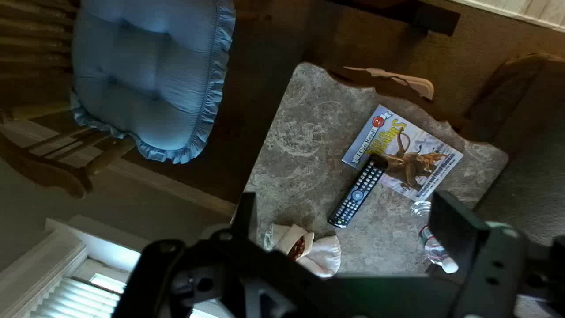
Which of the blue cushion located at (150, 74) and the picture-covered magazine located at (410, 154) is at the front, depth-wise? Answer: The picture-covered magazine, by the look of it.
